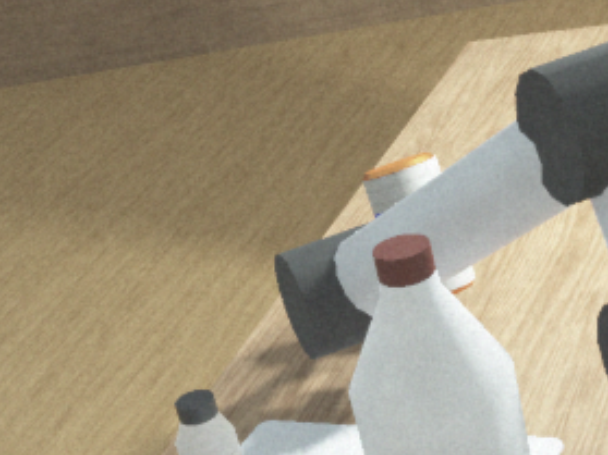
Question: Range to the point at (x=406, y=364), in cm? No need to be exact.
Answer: Around 83 cm.

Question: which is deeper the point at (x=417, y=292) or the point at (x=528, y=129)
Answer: The point at (x=528, y=129).

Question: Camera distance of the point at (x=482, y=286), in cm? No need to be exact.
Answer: Around 148 cm.

